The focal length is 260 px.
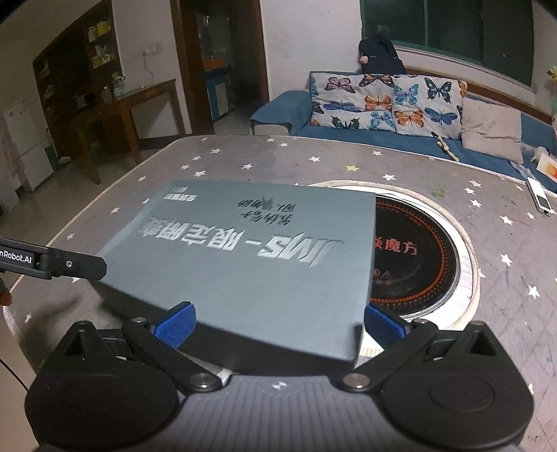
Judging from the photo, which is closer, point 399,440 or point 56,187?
point 399,440

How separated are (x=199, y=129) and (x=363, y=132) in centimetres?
165.3

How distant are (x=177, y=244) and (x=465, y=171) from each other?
0.577 m

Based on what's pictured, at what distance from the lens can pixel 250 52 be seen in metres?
3.381

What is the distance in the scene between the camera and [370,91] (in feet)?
5.048

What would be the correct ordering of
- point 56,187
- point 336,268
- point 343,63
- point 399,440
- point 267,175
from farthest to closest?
point 56,187, point 343,63, point 267,175, point 336,268, point 399,440

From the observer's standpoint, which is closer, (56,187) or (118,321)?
(118,321)

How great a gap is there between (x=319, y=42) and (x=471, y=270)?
201.3cm

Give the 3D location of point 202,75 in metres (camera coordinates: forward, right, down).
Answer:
(2.241, -0.761, -1.537)

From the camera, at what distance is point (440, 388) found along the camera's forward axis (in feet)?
0.139

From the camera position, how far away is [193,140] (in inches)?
27.07

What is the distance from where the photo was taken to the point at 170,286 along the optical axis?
0.637 ft

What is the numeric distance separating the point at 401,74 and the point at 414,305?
1886 millimetres

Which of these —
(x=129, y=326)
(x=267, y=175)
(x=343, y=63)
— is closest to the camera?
(x=129, y=326)

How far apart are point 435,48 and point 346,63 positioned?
3.894ft

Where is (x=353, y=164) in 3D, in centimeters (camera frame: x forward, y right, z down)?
(48.9, 14.7, -12.3)

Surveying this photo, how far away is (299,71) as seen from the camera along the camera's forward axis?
71.55 inches

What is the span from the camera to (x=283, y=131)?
134.1cm

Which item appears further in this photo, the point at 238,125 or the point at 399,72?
the point at 238,125

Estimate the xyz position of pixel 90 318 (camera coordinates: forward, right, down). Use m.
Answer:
(0.246, -0.233, 0.111)

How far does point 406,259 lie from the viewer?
292mm

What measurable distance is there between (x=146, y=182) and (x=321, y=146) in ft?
1.305

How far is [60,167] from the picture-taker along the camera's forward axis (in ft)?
10.013
